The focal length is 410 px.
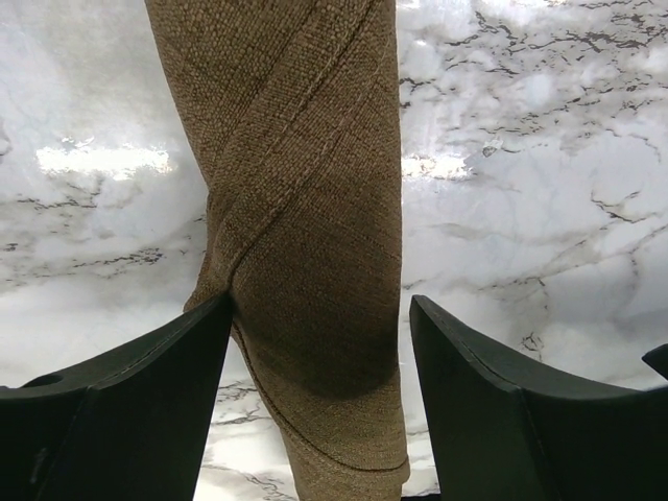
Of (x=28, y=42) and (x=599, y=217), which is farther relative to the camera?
(x=599, y=217)

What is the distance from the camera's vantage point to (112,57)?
115 millimetres

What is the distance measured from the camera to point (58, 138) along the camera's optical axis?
0.12m

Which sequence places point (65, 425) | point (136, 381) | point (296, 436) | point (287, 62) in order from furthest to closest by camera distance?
point (296, 436), point (287, 62), point (136, 381), point (65, 425)

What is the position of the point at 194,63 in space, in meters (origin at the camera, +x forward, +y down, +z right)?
(0.104, -0.049, -0.036)

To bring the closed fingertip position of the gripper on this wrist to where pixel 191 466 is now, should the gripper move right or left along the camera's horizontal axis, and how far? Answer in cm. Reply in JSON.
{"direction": "left", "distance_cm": 3.4}

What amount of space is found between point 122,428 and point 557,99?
0.15 metres

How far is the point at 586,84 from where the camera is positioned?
0.14 m

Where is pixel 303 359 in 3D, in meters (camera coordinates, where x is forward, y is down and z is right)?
(0.138, 0.035, -0.011)

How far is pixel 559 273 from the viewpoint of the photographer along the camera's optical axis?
17.5 centimetres

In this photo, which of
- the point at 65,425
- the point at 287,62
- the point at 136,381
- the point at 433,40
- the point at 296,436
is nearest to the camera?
the point at 65,425

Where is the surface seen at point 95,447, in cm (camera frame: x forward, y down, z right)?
(6.8, 3.2, -4.1)

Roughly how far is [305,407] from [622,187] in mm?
148

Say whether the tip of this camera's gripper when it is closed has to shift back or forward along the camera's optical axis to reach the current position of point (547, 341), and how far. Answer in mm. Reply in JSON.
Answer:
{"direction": "forward", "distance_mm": 46}

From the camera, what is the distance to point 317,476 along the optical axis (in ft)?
0.53

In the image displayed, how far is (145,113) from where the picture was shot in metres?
0.12

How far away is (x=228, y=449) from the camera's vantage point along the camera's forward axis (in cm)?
20.7

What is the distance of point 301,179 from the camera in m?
0.11

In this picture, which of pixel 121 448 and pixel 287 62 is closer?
pixel 121 448

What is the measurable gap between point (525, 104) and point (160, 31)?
114 millimetres

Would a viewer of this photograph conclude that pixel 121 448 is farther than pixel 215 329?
No

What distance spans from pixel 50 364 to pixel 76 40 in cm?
12.6

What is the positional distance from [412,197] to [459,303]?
56mm

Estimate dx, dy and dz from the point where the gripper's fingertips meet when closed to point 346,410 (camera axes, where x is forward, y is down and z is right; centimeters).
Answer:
(0.1, 3.8, 1.0)

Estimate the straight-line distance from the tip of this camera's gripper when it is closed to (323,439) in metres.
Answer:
0.05

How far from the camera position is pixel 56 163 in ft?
0.42

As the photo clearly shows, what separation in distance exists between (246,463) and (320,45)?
203 mm
